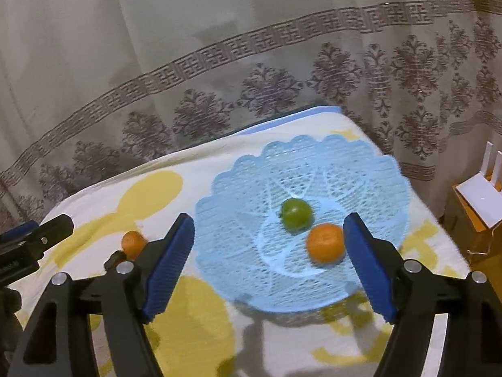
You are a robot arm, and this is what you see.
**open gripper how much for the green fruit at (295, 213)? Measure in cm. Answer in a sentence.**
The physical width of the green fruit at (295, 213) comes out to 3.5 centimeters.

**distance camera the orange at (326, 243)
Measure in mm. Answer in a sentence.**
Relative to the camera, the orange at (326, 243) sits at a depth of 203 millimeters.

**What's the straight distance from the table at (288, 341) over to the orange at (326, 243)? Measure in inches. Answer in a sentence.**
Going straight from the table at (288, 341) to the orange at (326, 243) covers 3.7 inches.

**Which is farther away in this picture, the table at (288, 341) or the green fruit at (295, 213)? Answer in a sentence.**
Between the table at (288, 341) and the green fruit at (295, 213), the greater distance from the camera belongs to the green fruit.

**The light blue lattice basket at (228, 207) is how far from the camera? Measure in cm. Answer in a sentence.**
The light blue lattice basket at (228, 207) sits 28.0 centimeters from the camera.

